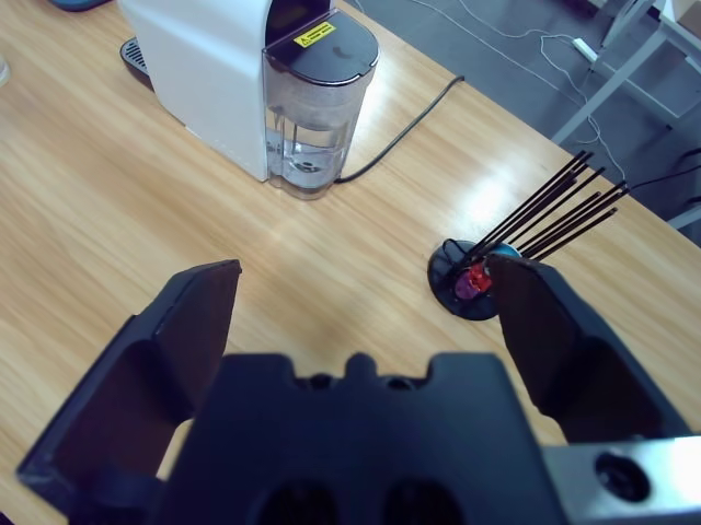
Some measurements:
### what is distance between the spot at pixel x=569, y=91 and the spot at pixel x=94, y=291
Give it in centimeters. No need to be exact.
Close to 268 centimeters.

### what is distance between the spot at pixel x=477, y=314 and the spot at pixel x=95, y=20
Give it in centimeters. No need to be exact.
Close to 67 centimeters.

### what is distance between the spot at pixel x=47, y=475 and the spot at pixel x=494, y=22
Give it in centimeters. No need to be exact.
Close to 297 centimeters.

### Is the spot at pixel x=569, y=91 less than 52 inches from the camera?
No

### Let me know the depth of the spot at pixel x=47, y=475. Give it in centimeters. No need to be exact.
About 5 centimeters.

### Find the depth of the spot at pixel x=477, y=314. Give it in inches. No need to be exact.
The depth is 16 inches.

